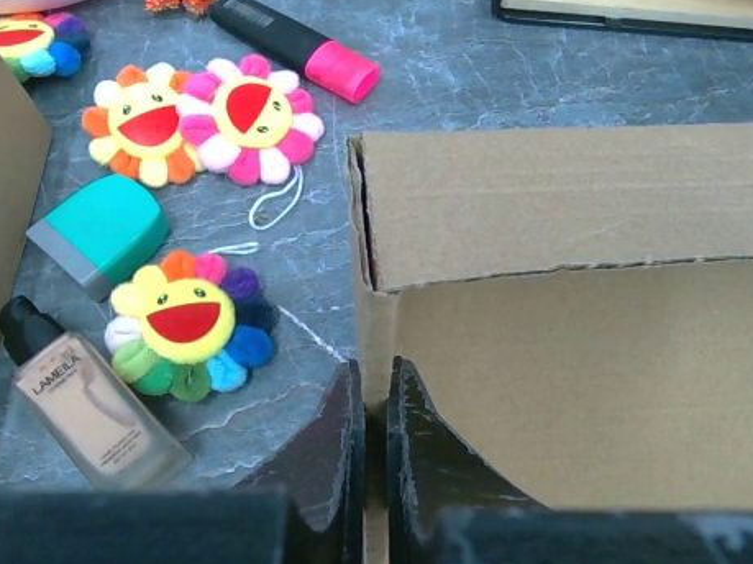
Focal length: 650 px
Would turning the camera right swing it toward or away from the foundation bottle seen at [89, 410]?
away from

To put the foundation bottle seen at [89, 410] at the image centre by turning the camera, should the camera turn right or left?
left

